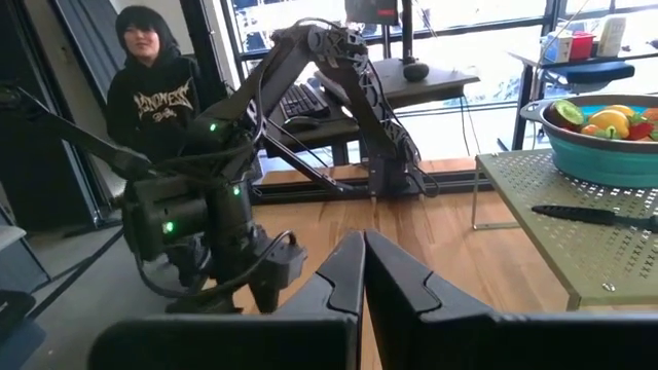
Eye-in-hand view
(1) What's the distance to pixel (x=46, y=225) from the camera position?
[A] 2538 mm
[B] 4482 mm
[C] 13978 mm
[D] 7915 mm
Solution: [A] 2538 mm
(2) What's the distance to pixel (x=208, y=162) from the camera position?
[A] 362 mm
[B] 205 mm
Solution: [A] 362 mm
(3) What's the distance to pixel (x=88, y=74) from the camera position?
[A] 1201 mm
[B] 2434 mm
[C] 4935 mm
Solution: [B] 2434 mm
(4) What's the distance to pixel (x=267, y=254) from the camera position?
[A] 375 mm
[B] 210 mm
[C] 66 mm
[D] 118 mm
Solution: [A] 375 mm
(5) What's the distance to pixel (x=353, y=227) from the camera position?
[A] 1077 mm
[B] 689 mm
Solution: [B] 689 mm
